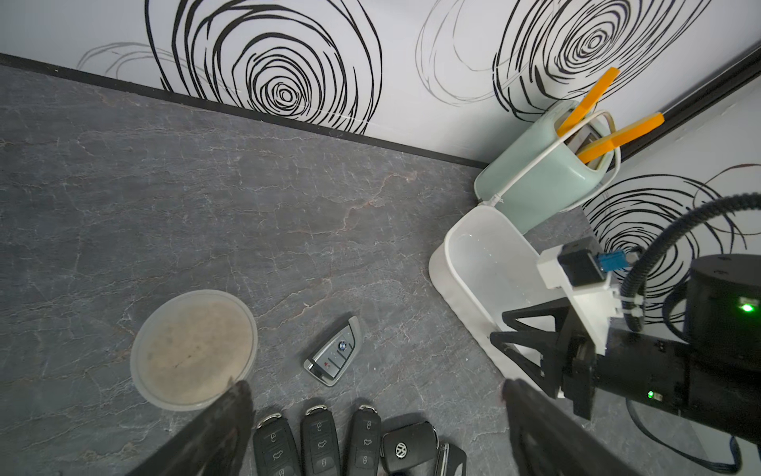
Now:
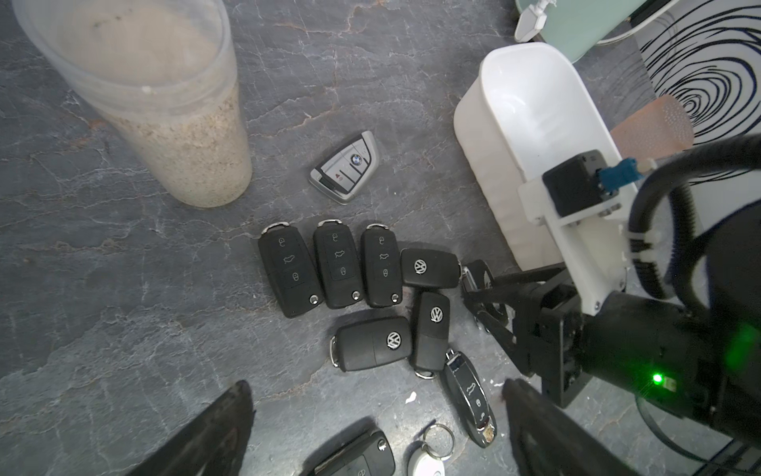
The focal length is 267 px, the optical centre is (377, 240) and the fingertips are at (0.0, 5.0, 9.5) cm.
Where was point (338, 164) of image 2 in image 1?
[327, 352]
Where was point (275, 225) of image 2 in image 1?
[269, 419]
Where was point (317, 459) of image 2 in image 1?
out of view
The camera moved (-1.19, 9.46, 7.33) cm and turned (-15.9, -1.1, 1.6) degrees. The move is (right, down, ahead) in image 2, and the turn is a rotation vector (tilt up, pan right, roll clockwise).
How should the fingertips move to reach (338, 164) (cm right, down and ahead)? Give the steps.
Same point in image 1: (327, 352)
Lens distortion: small, but non-square pixels can throw off triangulation
Depth ≈ 23.7 cm
Right of the camera ≈ -3.5 cm
Down from the camera ≈ -6.3 cm
From the fingertips = (right, down, depth) − fingertips = (-3.5, -6.3, 23.7) − (0.0, 5.0, 9.5) = (-3.5, -11.3, 14.2) cm
If I closed now, would that point be between the fingertips? no
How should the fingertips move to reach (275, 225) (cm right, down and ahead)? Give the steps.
Same point in image 1: (269, 419)
Lens distortion: small, but non-square pixels can throw off triangulation
Depth ≈ 21.1 cm
Right of the camera = (x − centre x) × depth ÷ focal length = (275 − 377) × 21.1 ÷ 267 = -8.1 cm
Down from the camera = (y − centre y) × depth ÷ focal length = (225 − 240) × 21.1 ÷ 267 = -1.2 cm
From the fingertips = (right, down, depth) − fingertips = (-8.1, -1.2, 21.1) − (0.0, 5.0, 9.5) = (-8.1, -6.2, 11.6) cm
If I closed now, would that point be between the fingertips? no
